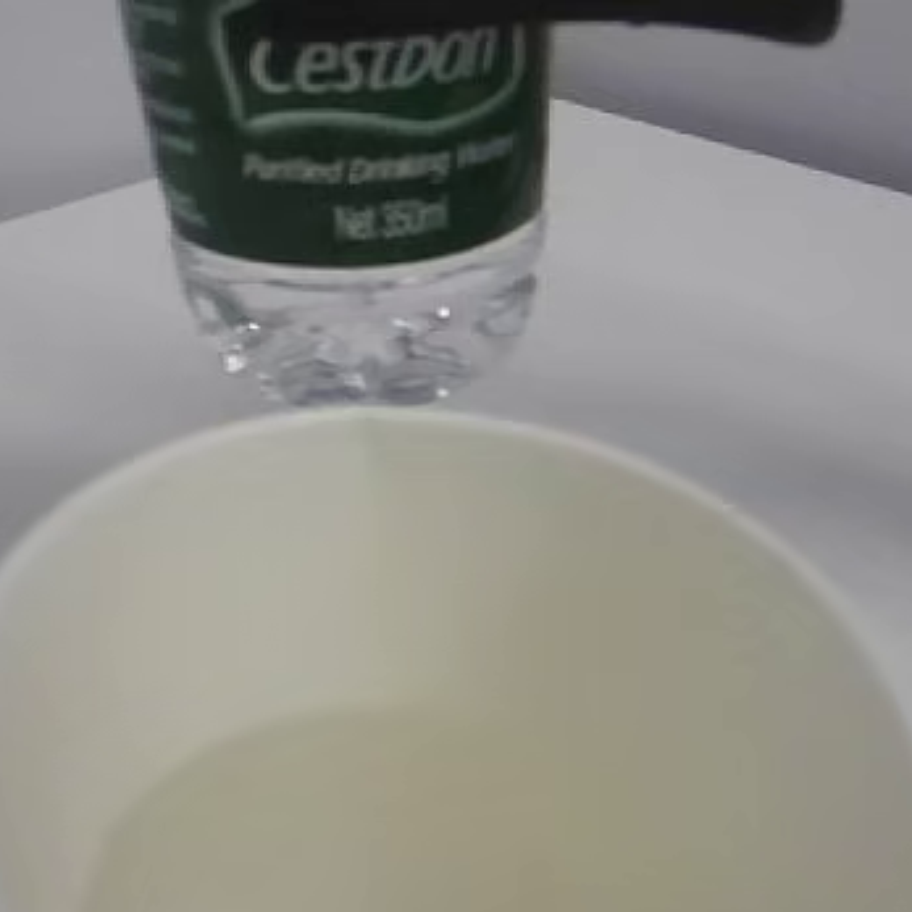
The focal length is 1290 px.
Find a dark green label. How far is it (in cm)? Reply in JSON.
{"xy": [377, 151], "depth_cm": 18.4}
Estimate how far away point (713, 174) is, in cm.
60.1
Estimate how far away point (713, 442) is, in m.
0.368
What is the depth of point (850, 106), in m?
0.648
